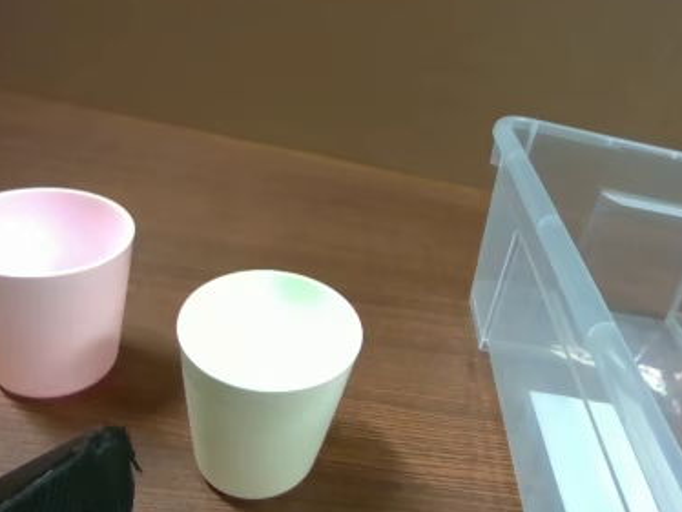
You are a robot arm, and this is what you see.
Should the end effector go left or right so it's aligned with the cup at 37,243?
Answer: Left.
Approach-axis distance from fingertips to the cup at 37,243, please. In centimetres, please.
Answer: 20.0cm.
